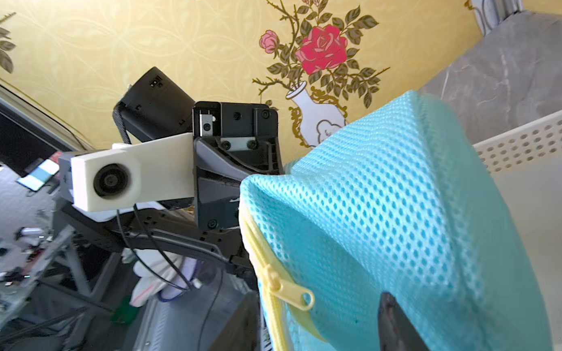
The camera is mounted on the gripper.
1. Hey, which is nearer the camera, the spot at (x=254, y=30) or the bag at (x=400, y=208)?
bag at (x=400, y=208)
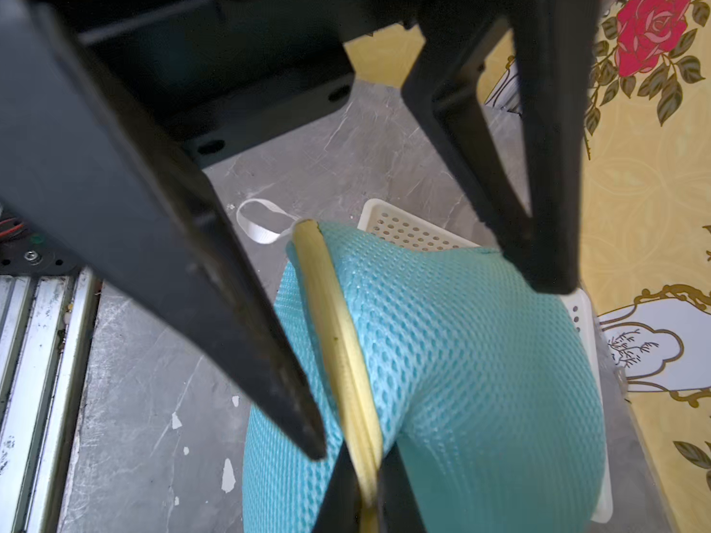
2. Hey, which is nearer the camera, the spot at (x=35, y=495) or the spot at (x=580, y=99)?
spot at (x=580, y=99)
